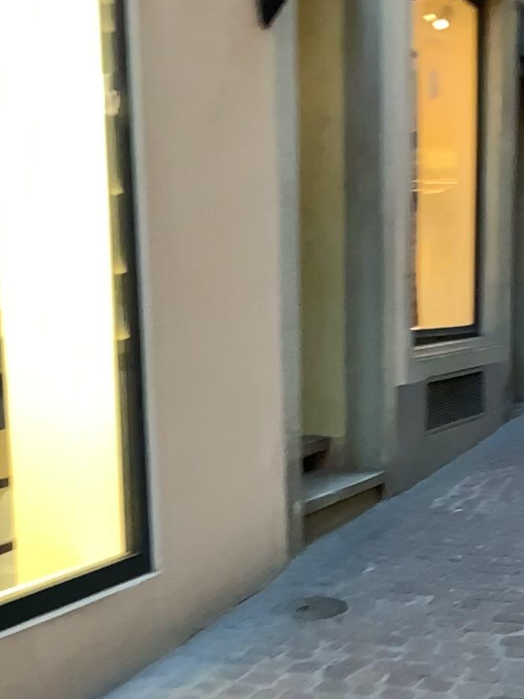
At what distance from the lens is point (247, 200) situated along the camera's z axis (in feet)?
14.5

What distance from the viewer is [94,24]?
3.68 meters

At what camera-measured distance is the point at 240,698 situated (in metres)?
3.40

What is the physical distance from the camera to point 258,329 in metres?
4.58

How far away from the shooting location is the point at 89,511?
3.78 m

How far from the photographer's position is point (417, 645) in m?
3.78

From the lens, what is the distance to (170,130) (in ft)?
13.3

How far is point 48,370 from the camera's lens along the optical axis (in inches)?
150

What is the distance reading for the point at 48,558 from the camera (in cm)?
384
